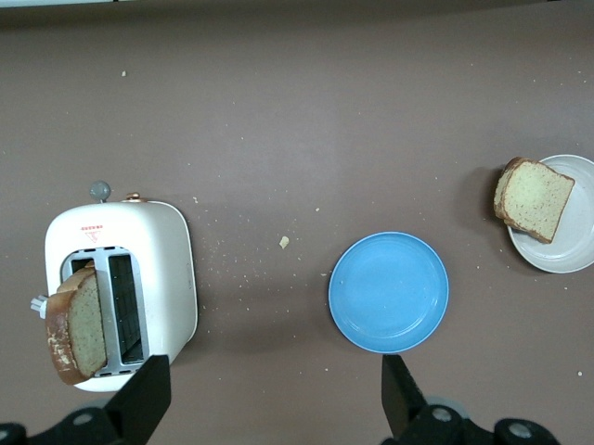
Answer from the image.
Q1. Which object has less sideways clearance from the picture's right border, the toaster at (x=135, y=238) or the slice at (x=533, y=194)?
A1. the slice

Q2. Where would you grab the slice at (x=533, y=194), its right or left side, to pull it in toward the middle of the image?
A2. left

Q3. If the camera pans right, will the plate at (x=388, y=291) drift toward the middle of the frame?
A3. yes

